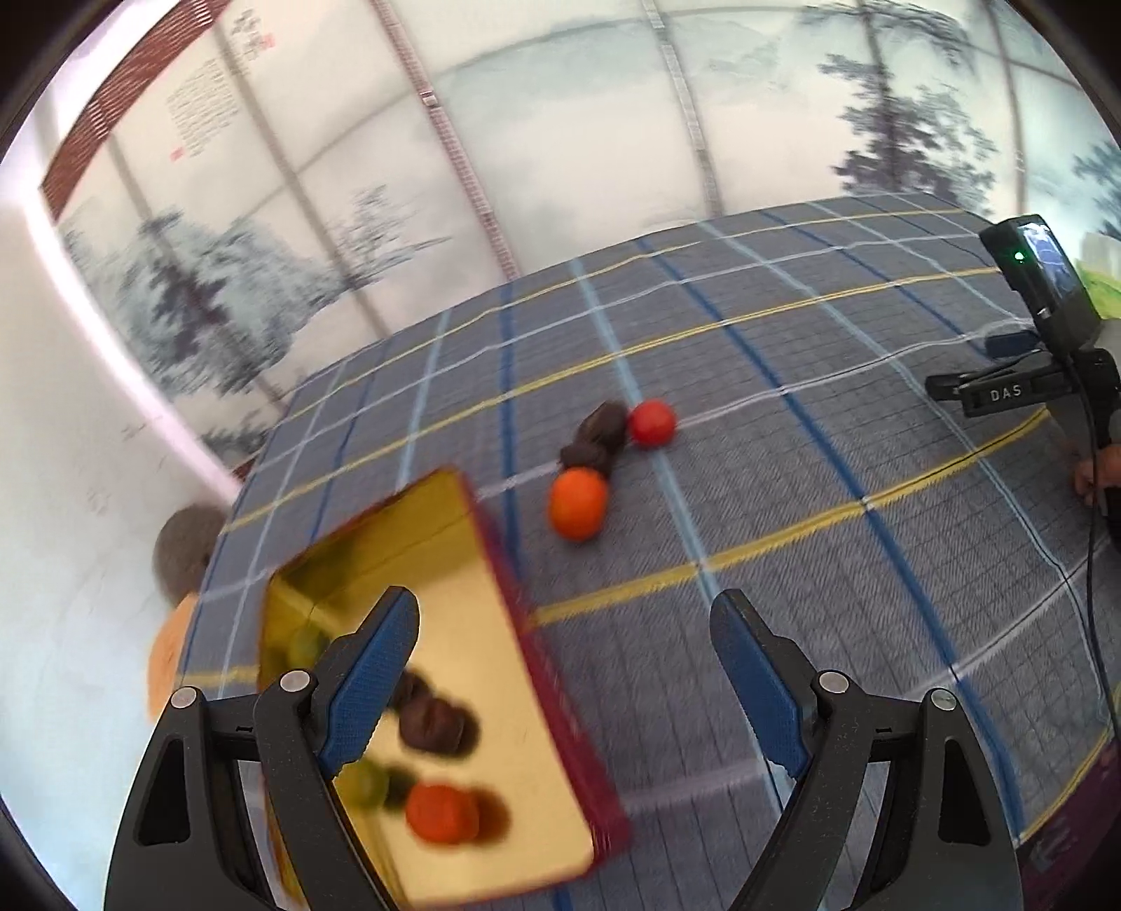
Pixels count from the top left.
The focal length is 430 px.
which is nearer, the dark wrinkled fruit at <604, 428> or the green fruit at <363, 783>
The green fruit.

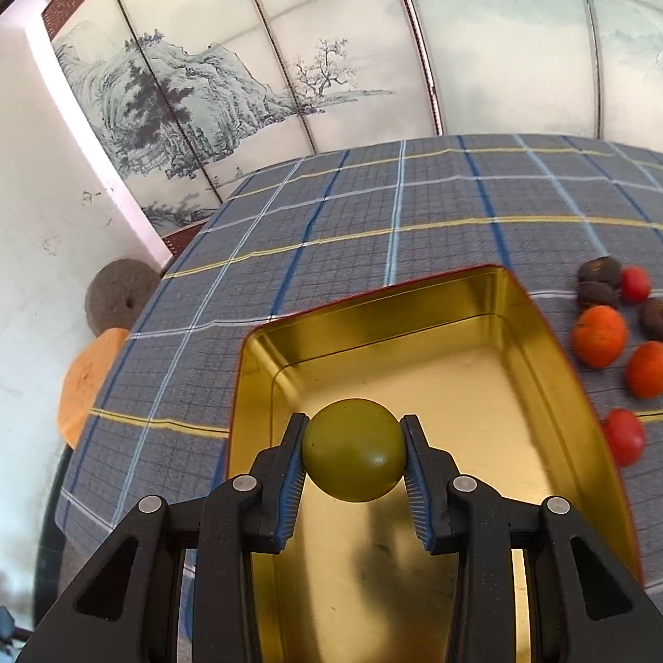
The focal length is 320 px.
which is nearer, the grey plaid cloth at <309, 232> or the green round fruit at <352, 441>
The green round fruit.

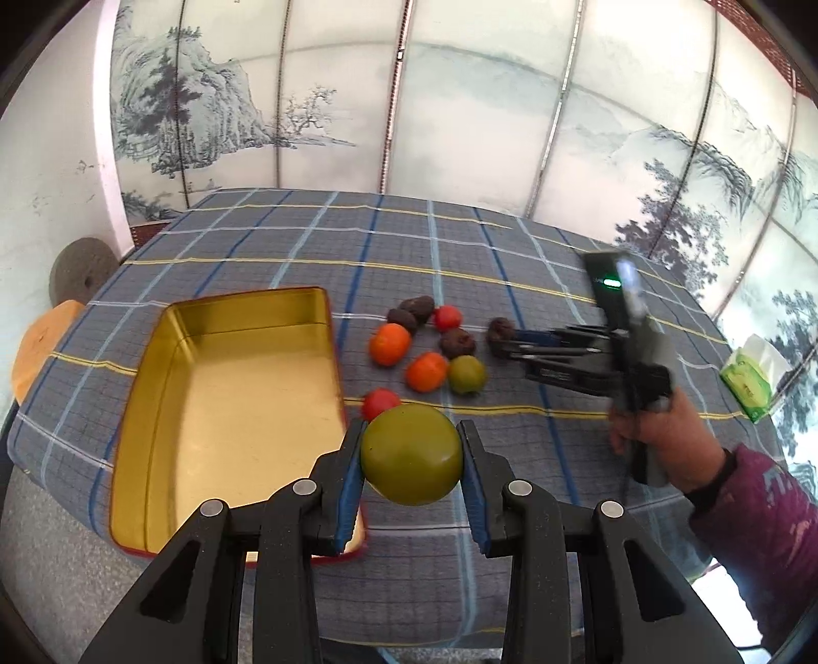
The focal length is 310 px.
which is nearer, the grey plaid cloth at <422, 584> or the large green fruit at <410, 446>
The large green fruit.

